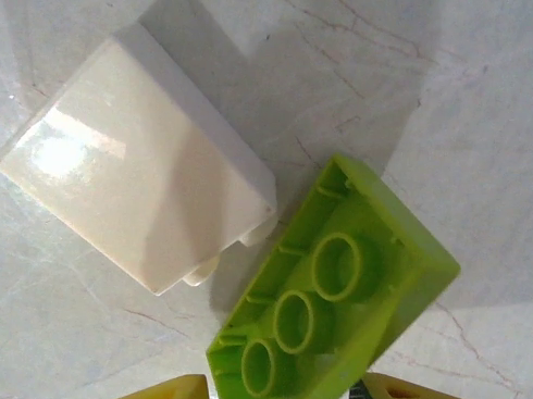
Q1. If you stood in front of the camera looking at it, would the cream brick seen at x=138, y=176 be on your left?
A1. no

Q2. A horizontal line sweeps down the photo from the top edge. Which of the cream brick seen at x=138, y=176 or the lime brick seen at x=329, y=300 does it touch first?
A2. the cream brick

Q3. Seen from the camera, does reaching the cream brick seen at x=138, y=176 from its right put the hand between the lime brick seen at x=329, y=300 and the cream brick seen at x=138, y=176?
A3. yes

